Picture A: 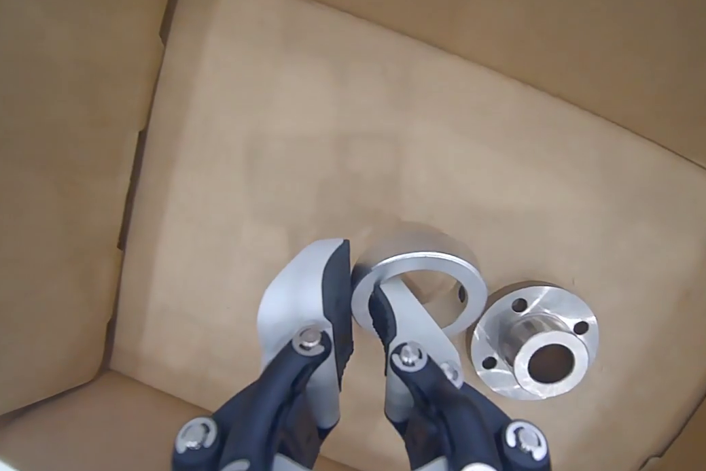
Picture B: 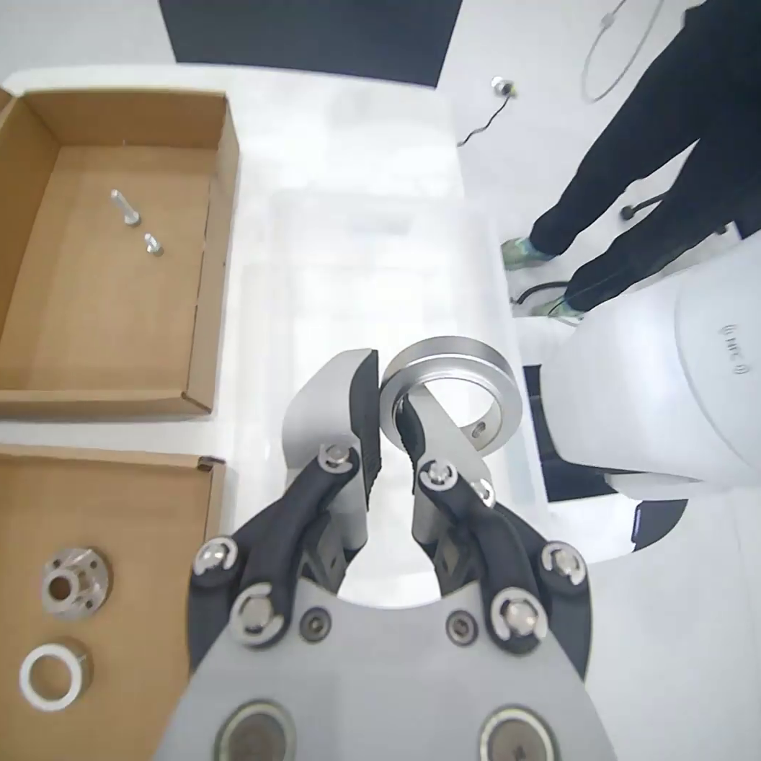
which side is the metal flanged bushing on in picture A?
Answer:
Right
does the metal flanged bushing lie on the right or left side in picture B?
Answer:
Left
